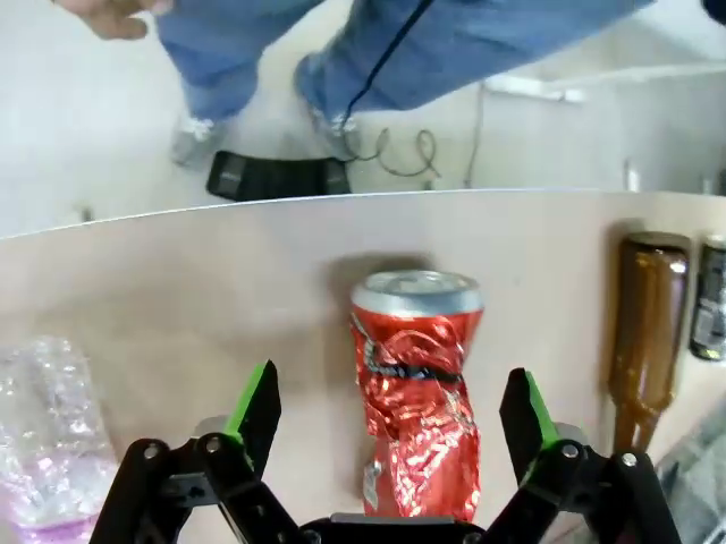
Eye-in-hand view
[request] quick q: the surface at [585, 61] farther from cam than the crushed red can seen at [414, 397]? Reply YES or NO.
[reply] YES
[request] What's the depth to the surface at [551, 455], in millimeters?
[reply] 91 mm
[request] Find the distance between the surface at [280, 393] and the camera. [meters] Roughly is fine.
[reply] 0.17 m
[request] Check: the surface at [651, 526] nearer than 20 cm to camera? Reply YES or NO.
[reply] YES
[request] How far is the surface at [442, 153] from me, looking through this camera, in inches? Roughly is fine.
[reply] 45 in
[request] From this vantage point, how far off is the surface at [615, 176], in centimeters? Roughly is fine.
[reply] 143 cm
